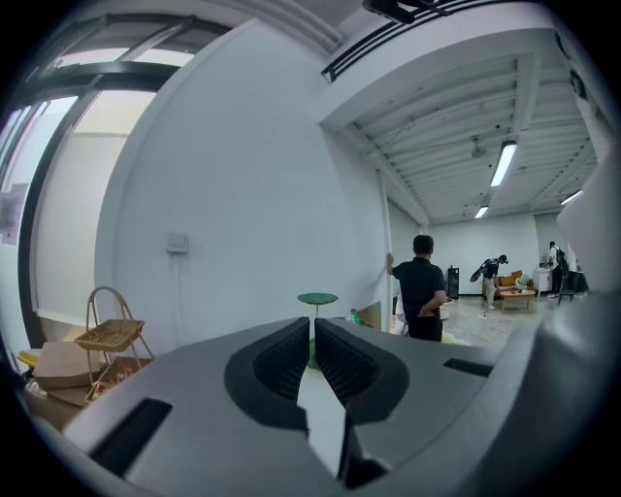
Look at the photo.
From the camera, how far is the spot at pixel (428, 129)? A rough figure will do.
119 cm
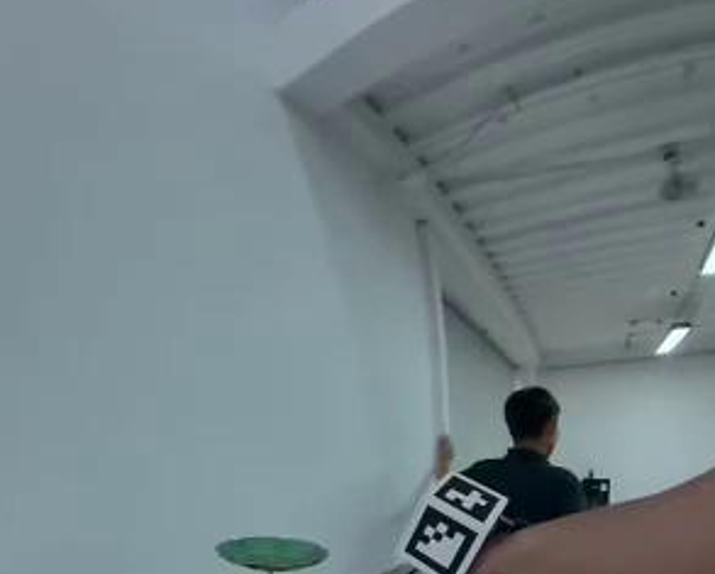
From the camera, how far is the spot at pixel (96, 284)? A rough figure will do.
58 cm
